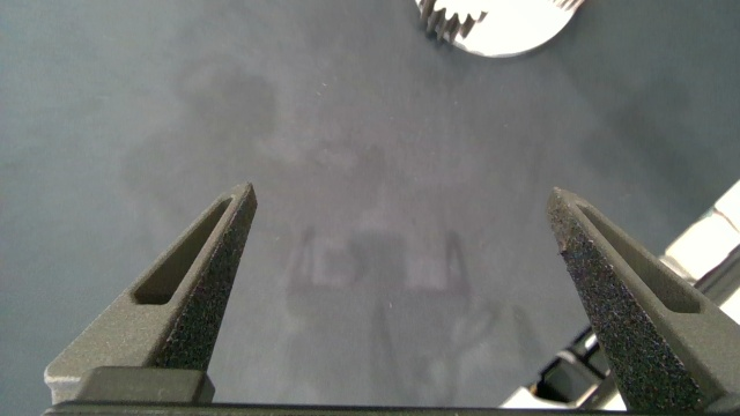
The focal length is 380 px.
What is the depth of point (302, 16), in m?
0.282
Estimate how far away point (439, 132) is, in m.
0.284
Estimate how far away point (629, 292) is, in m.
0.082
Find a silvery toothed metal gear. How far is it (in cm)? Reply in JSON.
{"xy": [451, 16], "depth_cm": 27.4}
